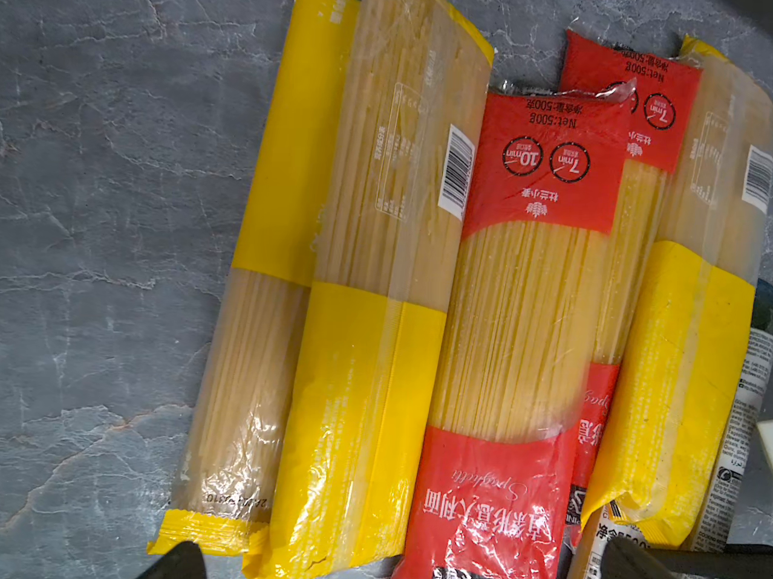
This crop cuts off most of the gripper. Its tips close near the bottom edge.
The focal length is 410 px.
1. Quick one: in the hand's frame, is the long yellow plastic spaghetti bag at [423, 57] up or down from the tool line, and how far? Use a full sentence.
The gripper's vertical error to the long yellow plastic spaghetti bag at [423, 57], expressed in its own frame, is 11.3 centimetres up.
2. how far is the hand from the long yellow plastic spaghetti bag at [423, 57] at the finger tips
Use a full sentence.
The long yellow plastic spaghetti bag at [423, 57] is located 19.5 centimetres from the end effector's fingertips.
